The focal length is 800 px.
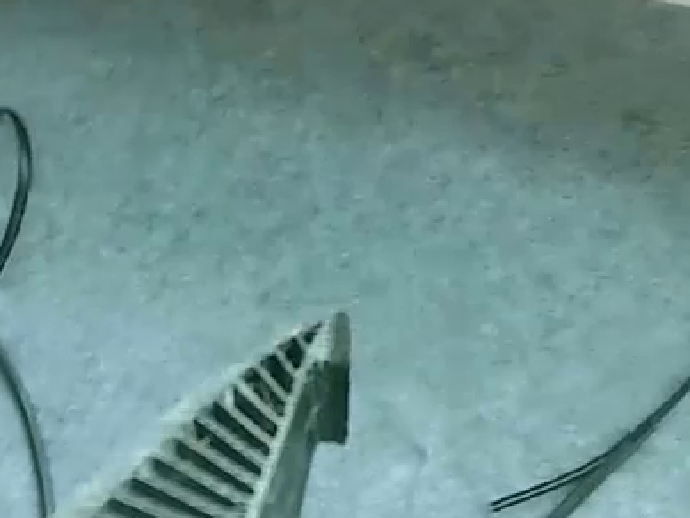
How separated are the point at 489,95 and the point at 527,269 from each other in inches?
3.52

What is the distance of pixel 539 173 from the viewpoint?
35.8 cm

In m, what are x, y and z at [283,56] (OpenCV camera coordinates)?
(-0.031, -0.102, 0.400)

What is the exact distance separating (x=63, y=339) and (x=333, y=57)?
179mm

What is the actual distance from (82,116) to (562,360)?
25.7 centimetres

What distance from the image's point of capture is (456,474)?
318 millimetres

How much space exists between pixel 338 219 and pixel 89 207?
0.384 ft

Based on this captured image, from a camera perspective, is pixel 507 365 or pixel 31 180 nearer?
pixel 507 365

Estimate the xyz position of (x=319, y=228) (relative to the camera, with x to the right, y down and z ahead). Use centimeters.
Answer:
(-1.2, -1.4, 36.4)

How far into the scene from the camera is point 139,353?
0.354 m

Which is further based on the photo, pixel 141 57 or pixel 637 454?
pixel 141 57

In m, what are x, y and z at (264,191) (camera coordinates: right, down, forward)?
(-0.037, -0.031, 0.375)

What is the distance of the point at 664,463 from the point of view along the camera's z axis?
1.011ft

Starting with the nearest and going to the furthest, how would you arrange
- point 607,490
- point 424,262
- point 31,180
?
point 607,490, point 424,262, point 31,180

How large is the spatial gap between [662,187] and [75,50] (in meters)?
0.298

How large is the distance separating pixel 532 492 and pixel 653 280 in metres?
0.102

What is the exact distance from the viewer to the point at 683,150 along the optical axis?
0.351m

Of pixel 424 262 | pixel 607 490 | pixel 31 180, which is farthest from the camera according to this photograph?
pixel 31 180

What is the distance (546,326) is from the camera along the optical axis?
33.4cm

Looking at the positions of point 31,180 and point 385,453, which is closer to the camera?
point 385,453

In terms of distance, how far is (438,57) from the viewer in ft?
1.268

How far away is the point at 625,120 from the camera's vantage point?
0.360 metres

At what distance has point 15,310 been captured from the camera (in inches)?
14.56
